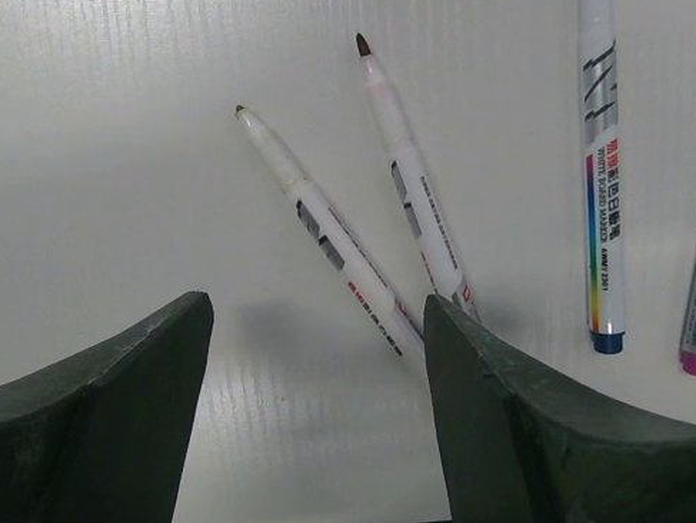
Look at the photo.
> Between the spot at pixel (475, 165) and the spot at pixel (87, 250), what's the distance?
(1) 25.1 cm (2) 50.6 cm (3) 102.0 cm (4) 12.4 cm
4
> Range to the spot at pixel (87, 250)?
(1) 17.4 cm (2) 10.4 cm
1
> Okay, how far behind the spot at pixel (490, 53) does the spot at pixel (420, 489) sit?
(1) 6.2 cm (2) 3.0 cm
2
> What's the range from the camera to the spot at pixel (475, 165)?
(1) 8.4 cm (2) 17.3 cm
2
> Who is nearer to the camera, the spot at pixel (42, 36) or the spot at pixel (270, 493)?
(1) the spot at pixel (42, 36) (2) the spot at pixel (270, 493)
1
> Camera-to-spot at pixel (355, 227) range?
(1) 3.8 cm (2) 8.2 cm (3) 1.8 cm (4) 17.6 cm
4
